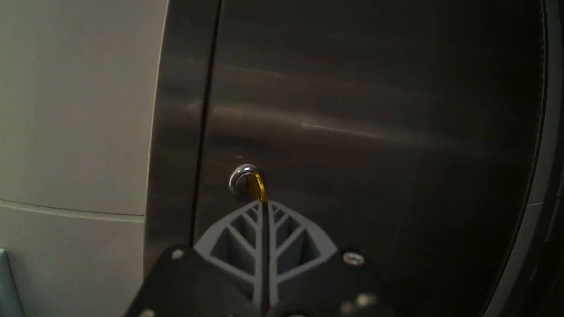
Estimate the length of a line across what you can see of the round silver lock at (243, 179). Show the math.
Actual size ≈ 2.1 cm
Opposite edges: (239, 200), (247, 164)
Apparent size = √((247 − 239)² + (200 − 164)²) = 37 px
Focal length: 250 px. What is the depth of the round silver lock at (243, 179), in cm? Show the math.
Depth = focal length × actual size ÷ apparent size = 250 × 2.1 ÷ 37 = 14.2 cm
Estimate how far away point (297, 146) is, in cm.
14.6
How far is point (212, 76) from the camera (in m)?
0.13
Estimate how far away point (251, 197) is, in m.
0.14
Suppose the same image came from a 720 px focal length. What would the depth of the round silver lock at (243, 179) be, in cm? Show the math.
Depth = focal length × actual size ÷ apparent size = 720 × 2.1 ÷ 37 = 40.9 cm
